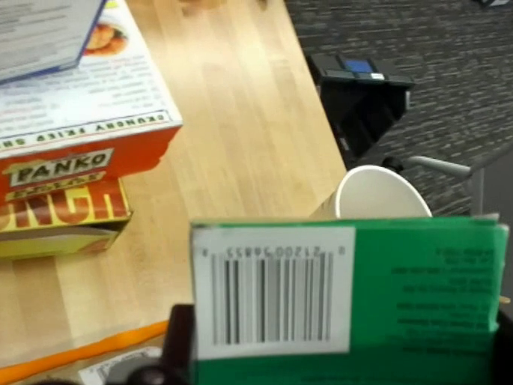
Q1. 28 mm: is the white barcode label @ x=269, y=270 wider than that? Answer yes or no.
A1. yes

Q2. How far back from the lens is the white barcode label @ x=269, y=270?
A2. 148 mm

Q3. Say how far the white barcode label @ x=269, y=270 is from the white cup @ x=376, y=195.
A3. 274 mm

